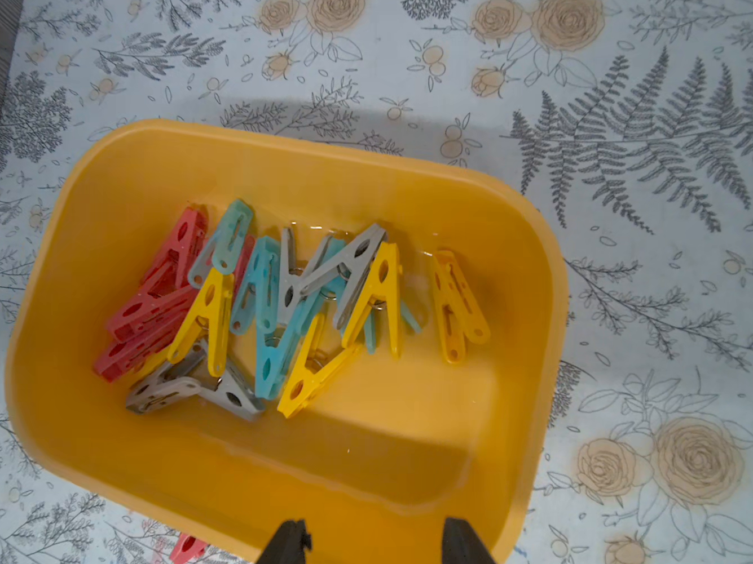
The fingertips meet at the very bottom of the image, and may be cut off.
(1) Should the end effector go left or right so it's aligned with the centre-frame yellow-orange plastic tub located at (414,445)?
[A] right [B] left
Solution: [A] right
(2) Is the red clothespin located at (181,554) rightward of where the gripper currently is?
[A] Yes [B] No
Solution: [B] No
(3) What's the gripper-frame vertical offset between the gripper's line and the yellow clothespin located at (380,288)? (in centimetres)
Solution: up 1.4cm
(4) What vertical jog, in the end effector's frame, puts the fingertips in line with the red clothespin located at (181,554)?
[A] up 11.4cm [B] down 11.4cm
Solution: [B] down 11.4cm
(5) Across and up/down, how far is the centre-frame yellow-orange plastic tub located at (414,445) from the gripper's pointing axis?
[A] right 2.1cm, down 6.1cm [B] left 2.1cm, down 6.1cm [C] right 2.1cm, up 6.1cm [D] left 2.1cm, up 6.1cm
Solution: [A] right 2.1cm, down 6.1cm
